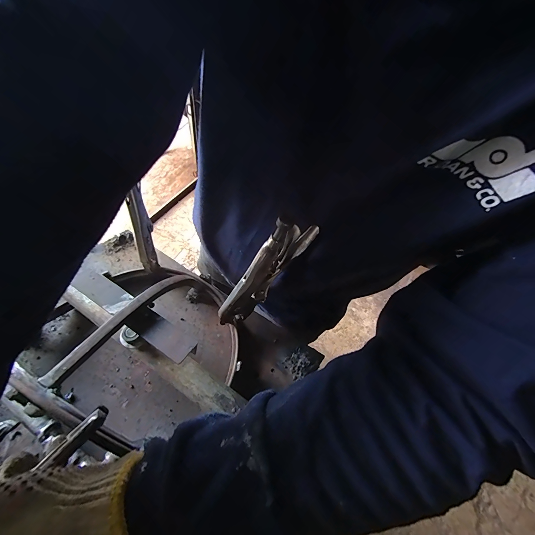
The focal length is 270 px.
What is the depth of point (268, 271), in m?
0.268
